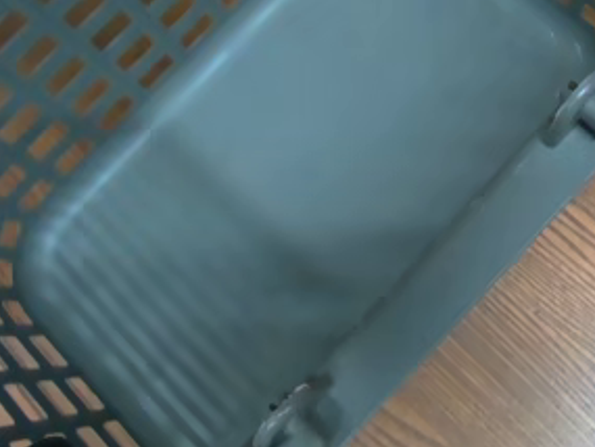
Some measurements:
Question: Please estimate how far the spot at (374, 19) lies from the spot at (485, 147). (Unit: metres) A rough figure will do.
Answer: 0.11

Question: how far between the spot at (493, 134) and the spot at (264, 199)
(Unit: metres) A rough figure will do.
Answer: 0.15

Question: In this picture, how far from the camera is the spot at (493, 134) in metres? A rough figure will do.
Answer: 0.41

